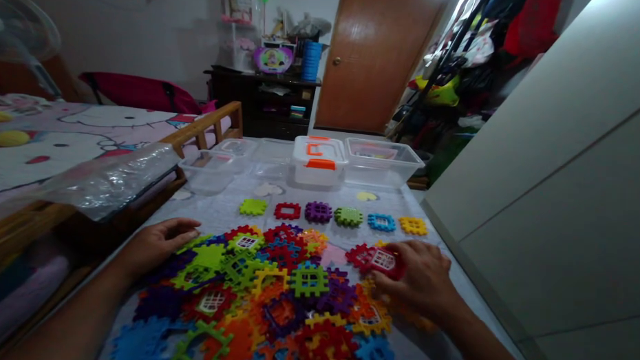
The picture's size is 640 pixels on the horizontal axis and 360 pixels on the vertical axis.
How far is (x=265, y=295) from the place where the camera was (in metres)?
0.308

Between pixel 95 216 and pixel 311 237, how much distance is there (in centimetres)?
36.2

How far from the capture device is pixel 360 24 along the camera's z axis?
6.024 feet

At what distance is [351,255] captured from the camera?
41.2cm

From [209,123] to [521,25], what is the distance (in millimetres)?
1679

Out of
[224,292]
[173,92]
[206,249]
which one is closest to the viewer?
[224,292]

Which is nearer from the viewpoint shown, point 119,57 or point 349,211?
point 349,211

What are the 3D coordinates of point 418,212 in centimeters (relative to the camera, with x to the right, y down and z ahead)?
(24.5, 10.7, 56.6)

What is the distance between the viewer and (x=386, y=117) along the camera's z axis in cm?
264.3

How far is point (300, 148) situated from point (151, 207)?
0.438m

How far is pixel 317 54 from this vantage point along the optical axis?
1634mm

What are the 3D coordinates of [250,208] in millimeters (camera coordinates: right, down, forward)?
(-152, 80, 464)

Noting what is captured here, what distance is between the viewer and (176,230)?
0.361m

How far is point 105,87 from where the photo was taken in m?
0.978

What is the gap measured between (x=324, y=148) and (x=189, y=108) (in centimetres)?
103.8

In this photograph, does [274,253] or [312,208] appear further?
[312,208]

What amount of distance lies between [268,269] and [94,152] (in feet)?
2.822

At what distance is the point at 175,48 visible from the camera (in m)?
1.761

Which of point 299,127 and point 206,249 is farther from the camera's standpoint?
point 299,127

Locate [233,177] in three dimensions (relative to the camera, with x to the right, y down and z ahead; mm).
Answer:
(-232, -10, 562)

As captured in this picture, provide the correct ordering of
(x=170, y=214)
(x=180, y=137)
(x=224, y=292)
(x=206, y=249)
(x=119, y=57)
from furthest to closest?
(x=119, y=57) > (x=180, y=137) > (x=170, y=214) > (x=206, y=249) > (x=224, y=292)

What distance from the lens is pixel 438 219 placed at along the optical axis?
1274 mm

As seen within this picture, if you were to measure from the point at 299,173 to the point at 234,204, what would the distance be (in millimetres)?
196
